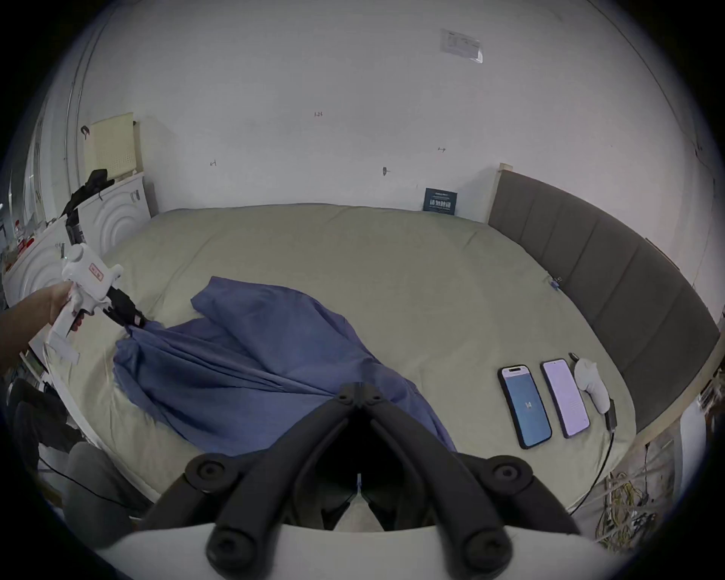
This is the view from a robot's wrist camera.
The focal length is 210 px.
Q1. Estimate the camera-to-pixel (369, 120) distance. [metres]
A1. 0.79

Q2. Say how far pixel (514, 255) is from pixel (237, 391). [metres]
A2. 0.83

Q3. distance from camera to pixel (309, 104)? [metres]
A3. 0.74

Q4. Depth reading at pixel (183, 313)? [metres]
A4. 0.34

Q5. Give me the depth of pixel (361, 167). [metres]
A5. 0.93

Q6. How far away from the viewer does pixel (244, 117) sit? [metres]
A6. 0.75

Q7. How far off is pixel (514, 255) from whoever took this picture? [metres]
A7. 0.61

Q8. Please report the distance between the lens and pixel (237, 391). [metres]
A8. 0.23

